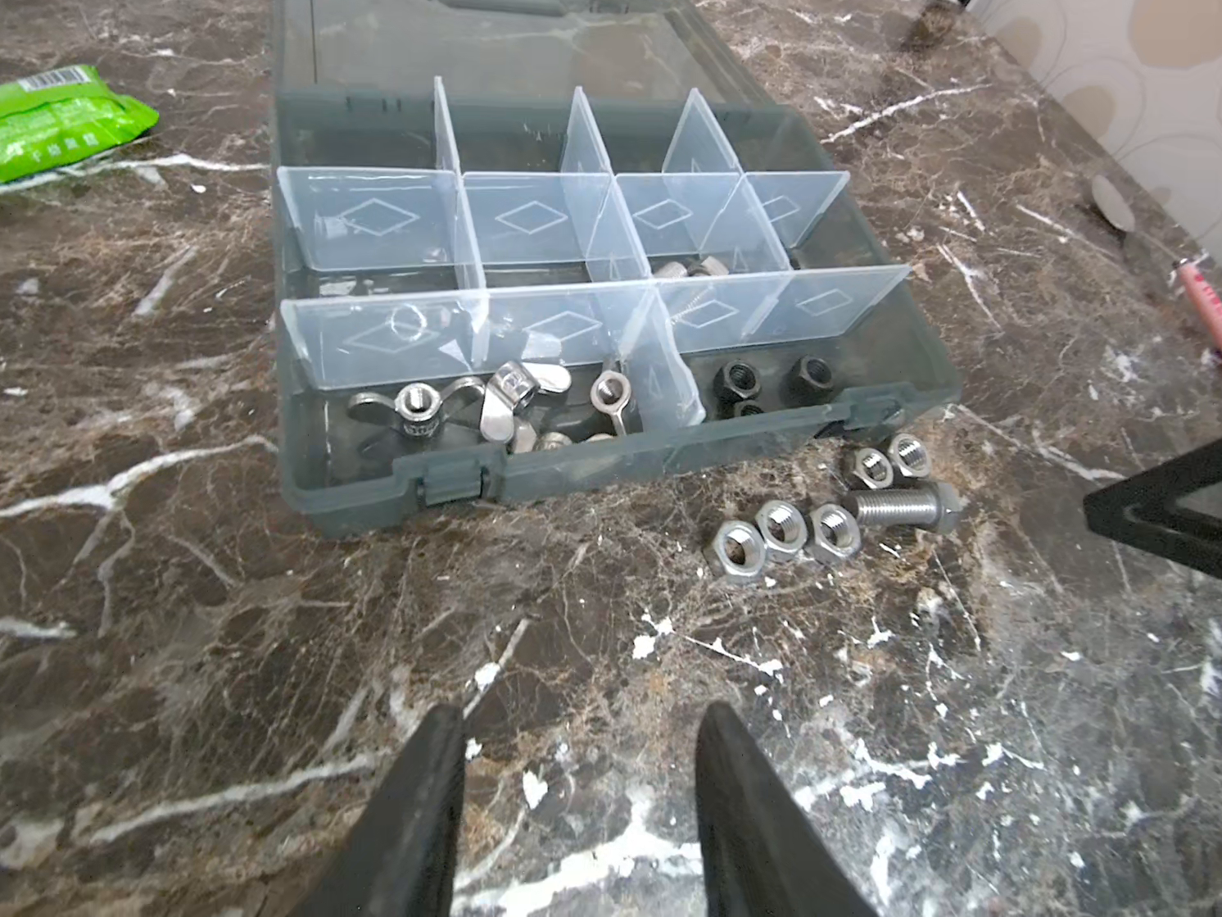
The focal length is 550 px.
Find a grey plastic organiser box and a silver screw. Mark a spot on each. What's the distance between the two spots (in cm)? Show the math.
Grey plastic organiser box: at (505, 150), depth ≈ 31.1 cm
Silver screw: at (925, 505), depth ≈ 26.6 cm
Difference in the image plane ≈ 27.6 cm
Depth difference = 31.1 - 26.6 = 4.5 cm
Total distance = √(difference in the image plane² + depth difference²) = √(27.6² + 4.5²) = 28.0 cm
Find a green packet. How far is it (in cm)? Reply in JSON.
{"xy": [14, 129], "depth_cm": 25.1}
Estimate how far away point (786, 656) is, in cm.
23.8
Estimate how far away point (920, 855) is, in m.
0.213
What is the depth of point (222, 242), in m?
0.269
